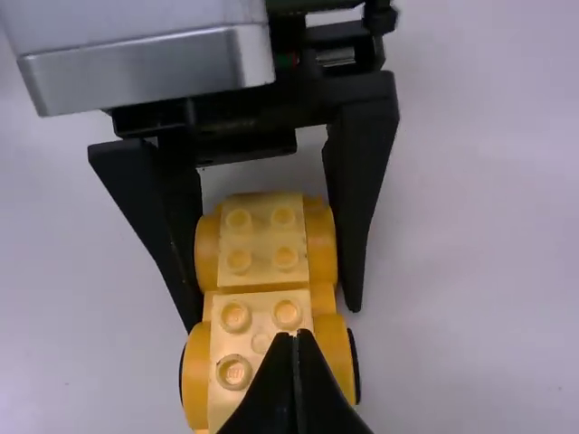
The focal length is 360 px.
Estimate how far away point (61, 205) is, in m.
0.203
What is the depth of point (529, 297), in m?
0.147
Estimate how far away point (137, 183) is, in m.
0.114
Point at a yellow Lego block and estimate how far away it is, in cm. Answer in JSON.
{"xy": [262, 230], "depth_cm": 12.6}
